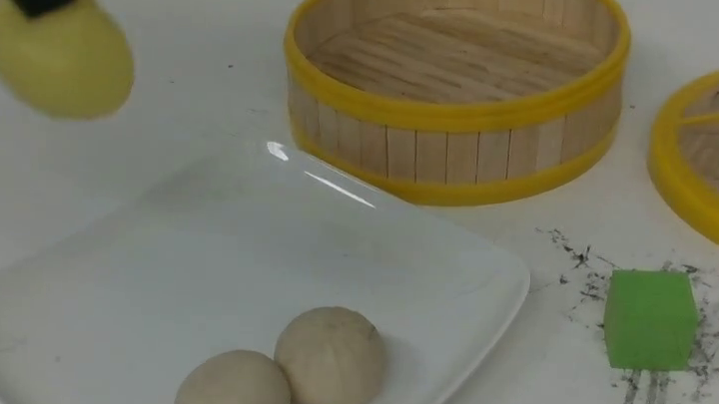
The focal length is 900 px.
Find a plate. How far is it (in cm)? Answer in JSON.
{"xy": [262, 238], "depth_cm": 52.9}
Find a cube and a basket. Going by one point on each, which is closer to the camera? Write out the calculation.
Cube: at (652, 313), depth ~ 42.2 cm
Basket: at (457, 52), depth ~ 64.2 cm
Comparison: 42.2 < 64.2
Closer to the camera: cube
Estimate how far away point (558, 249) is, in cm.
51.3
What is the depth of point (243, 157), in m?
0.583
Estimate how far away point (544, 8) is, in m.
0.653
